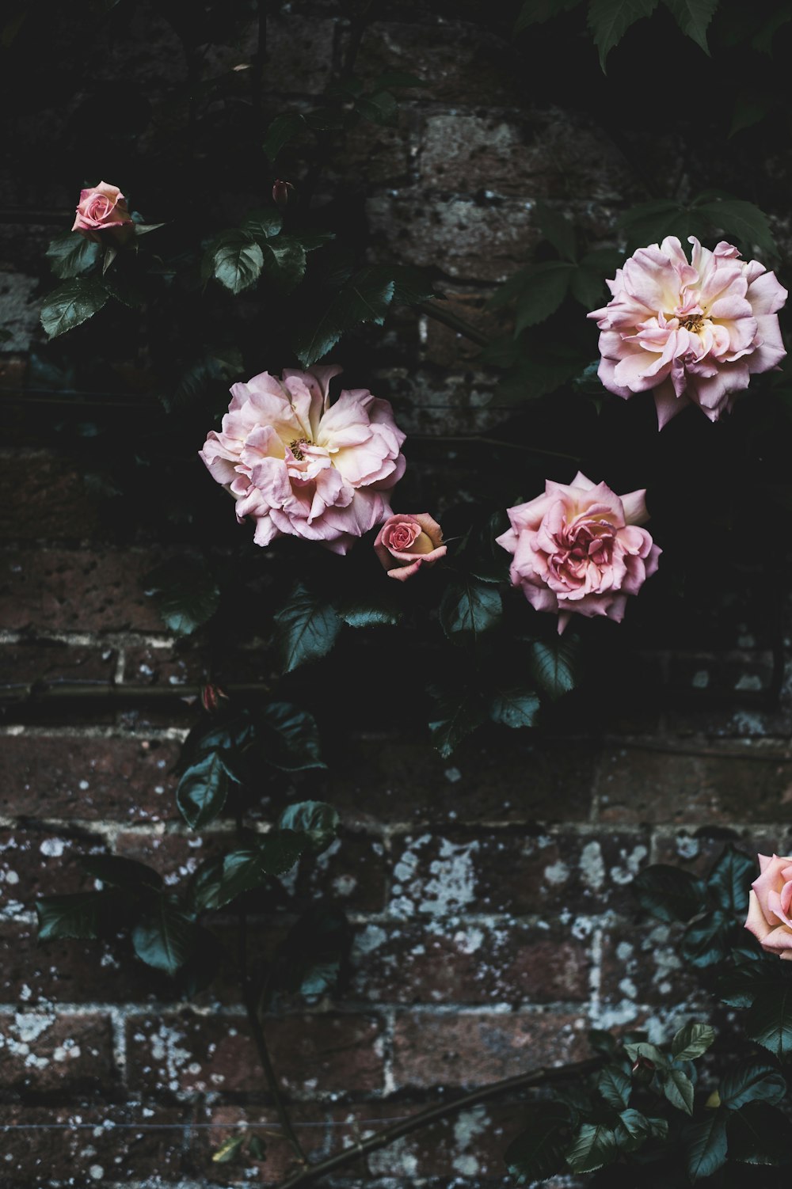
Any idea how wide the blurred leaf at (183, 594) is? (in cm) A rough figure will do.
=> roughly 4 cm
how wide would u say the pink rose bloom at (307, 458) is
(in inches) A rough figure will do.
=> roughly 5 in
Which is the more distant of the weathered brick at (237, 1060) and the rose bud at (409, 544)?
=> the weathered brick
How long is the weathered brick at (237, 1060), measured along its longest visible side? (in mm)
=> roughly 183 mm
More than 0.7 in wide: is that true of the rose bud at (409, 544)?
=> yes
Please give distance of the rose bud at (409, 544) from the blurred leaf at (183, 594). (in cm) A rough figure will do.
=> roughly 18 cm
